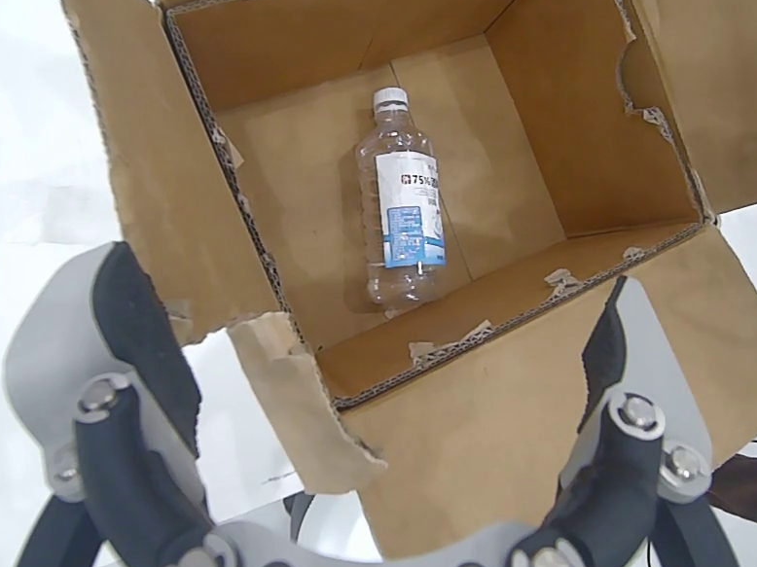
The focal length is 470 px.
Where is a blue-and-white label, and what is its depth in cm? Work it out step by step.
Position in the image: (407, 173)
Endpoints: (405, 152), (415, 263)
Apparent size = sqrt((415 - 405)^2 + (263 - 152)^2) = 111 px
Actual size: about 8.9 cm
Depth = focal length * actual size / apparent size = 470 * 8.9 / 111 = 37.7 cm
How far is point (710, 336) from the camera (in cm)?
28.0
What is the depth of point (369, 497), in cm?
23.2
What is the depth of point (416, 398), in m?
0.254
